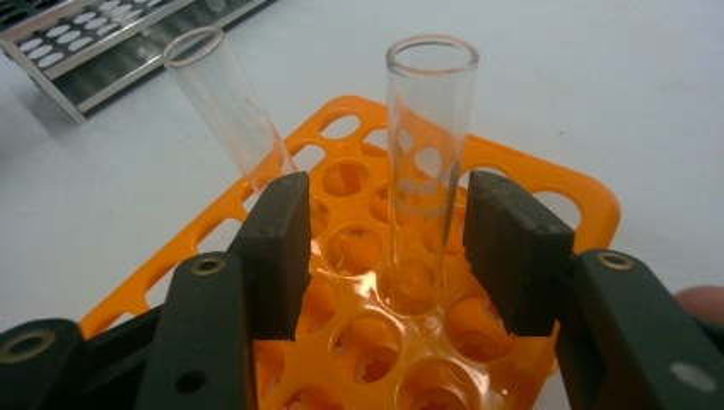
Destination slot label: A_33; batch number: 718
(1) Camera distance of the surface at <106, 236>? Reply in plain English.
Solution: Approximately 21.2 centimetres.
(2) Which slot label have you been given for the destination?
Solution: The destination slot label is A_33.
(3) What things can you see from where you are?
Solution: I can see two clear glass tubes, an orange plastic rack, a metal rack and my dark gripper fingers.
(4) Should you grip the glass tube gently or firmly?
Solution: Gently
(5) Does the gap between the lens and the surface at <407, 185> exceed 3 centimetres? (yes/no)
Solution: yes
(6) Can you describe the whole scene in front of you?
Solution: I'm looking down at an orange plastic rack on a pale surface, with a clear glass tube standing upright between my dark gripper fingers. Another clear tube leans to the left in the same rack. A metal rack sits in the background at the upper left, and a bit of what looks like a fingertip shows at the right edge.
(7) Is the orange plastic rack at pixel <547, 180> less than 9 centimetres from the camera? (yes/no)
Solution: no
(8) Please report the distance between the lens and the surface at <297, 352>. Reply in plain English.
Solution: 10.2 centimetres.
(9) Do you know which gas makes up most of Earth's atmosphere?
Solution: Nitrogen
